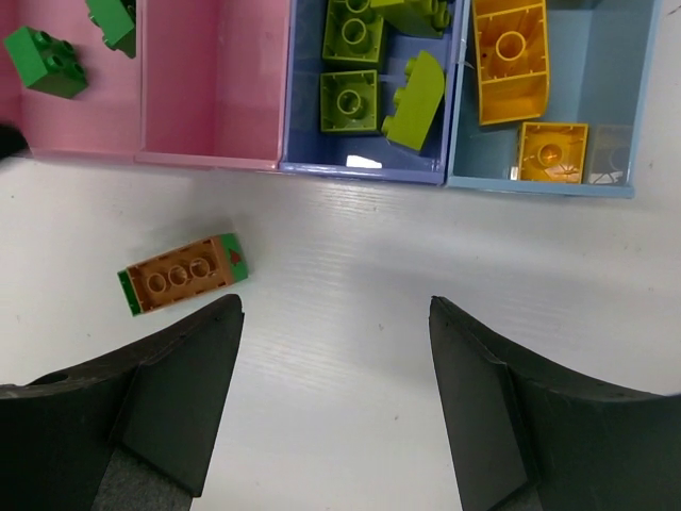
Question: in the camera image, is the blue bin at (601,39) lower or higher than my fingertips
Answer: higher

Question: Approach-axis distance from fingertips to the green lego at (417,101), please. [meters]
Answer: 0.116

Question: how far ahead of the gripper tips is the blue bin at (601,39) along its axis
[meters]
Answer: 0.133

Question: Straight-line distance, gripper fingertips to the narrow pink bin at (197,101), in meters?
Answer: 0.165

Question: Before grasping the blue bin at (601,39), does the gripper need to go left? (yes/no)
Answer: no

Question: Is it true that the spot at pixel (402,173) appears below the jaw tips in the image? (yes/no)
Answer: no

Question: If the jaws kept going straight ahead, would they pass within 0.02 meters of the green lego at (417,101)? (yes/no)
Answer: no

